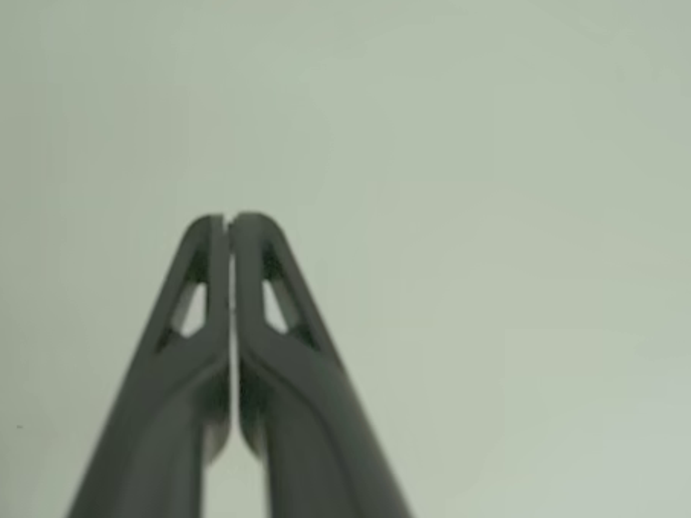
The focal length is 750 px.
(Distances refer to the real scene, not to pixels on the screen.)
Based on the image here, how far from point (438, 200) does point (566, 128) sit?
134 mm

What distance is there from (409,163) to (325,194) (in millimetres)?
85

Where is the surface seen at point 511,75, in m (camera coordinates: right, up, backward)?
(0.147, 0.166, -0.684)

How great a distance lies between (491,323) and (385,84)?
1.034 ft

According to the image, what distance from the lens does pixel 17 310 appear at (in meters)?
0.77

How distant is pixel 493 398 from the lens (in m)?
0.93

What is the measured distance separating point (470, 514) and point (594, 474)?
16.2 centimetres

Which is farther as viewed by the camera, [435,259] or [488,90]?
[435,259]

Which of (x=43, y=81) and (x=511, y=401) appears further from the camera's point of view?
(x=511, y=401)

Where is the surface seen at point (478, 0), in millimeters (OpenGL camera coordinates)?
(112, 220, -638)

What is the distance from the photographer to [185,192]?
2.325ft

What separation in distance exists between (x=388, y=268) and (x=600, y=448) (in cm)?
39.5

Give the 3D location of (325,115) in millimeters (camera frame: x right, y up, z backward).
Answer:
(-18, 133, -680)

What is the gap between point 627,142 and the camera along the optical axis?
0.74 m

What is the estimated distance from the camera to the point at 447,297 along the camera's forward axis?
0.83m

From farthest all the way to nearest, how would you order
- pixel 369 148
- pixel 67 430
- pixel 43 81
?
1. pixel 67 430
2. pixel 369 148
3. pixel 43 81

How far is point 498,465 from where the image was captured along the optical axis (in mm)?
994

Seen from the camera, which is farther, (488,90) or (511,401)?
(511,401)

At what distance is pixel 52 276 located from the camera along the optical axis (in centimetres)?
74.8

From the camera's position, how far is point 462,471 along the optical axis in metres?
0.99

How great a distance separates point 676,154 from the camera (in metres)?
0.76

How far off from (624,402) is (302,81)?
0.56 metres

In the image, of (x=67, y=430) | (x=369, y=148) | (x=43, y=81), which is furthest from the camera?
(x=67, y=430)
